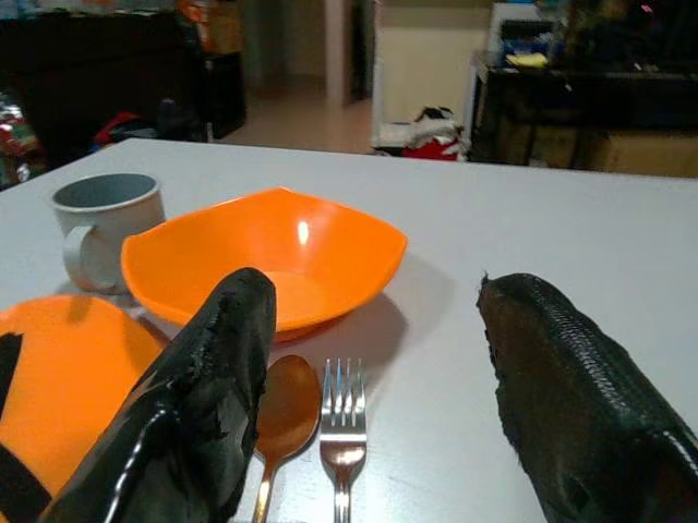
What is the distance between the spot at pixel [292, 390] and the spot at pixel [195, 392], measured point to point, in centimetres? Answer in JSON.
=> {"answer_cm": 20.6}
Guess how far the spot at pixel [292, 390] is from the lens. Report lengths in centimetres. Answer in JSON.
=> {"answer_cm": 25.8}
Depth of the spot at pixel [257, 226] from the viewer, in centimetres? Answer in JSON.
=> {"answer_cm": 38.7}
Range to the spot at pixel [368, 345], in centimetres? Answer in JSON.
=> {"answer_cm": 30.9}
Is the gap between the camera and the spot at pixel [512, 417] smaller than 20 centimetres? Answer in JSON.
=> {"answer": true}
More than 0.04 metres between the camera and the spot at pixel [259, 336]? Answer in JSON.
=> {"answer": true}
